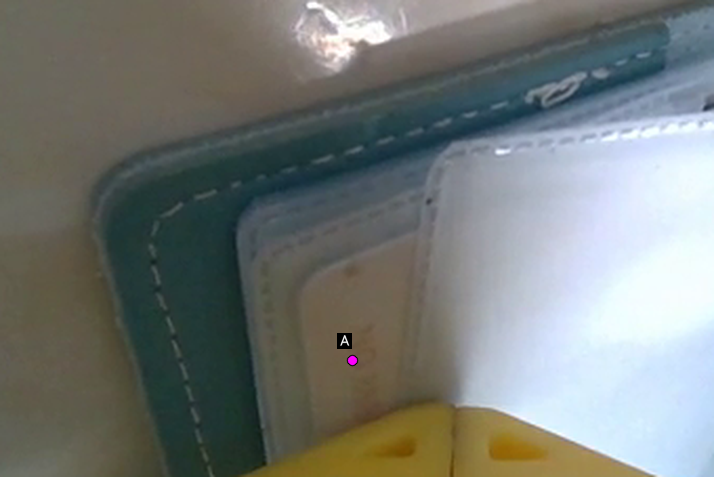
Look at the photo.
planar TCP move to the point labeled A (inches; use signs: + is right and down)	(-0.4, -0.8)
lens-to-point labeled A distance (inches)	3.1
